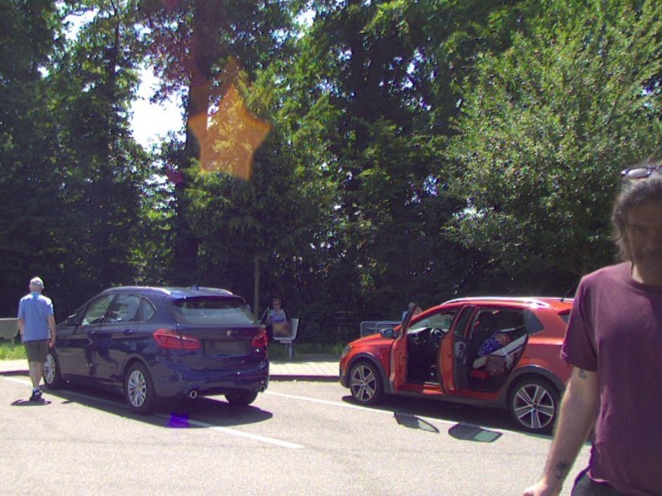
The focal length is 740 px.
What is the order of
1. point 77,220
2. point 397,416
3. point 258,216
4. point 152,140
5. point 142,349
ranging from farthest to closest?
point 152,140 → point 77,220 → point 258,216 → point 397,416 → point 142,349

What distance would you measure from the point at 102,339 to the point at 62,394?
113cm

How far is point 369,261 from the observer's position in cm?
2553

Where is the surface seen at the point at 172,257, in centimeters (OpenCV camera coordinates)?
(-673, 34, 3156)

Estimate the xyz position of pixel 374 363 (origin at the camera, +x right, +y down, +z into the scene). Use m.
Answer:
(0.58, 1.52, 10.44)

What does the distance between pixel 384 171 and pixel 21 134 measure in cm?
1351

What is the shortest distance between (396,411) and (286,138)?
10.3 metres

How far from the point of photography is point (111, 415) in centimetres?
857

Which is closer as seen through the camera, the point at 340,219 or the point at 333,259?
the point at 333,259

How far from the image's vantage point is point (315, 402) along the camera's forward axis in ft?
33.9

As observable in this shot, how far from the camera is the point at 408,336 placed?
939cm

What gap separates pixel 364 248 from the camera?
27.4m

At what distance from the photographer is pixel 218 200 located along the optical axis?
18.3 m

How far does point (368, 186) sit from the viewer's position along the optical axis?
2857 cm

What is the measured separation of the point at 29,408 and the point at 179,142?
2261 cm

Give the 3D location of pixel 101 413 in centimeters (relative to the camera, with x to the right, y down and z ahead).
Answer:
(-275, 194, 864)

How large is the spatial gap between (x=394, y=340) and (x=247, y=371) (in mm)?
2206

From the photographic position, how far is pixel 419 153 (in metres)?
26.5

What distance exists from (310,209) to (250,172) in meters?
1.65

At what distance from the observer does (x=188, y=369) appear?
858cm

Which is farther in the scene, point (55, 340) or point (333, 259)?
point (333, 259)

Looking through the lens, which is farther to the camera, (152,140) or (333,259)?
(152,140)

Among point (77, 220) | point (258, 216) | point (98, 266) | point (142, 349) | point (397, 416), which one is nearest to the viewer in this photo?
point (142, 349)
